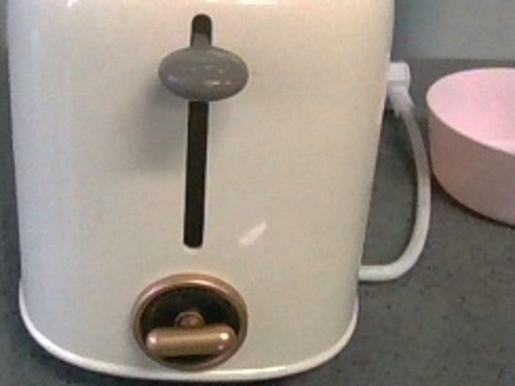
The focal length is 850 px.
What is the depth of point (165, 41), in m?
0.233
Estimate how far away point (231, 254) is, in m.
0.266
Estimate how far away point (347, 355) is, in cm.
32.7
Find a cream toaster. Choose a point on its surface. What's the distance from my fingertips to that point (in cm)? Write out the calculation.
Where the fingertips would meet: pixel (227, 366), depth ≈ 10.2 cm
Cream toaster: pixel (199, 62), depth ≈ 21.6 cm
Ahead = object depth − fingertip depth = 21.6 − 10.2 = 11.4 cm
Right of the fingertips ≈ 0.3 cm
Down from the fingertips ≈ -5.4 cm
Distance = √(ahead² + right² + down²) = √(11.4² + 0.3² + (-5.4)²) = 12.6 cm
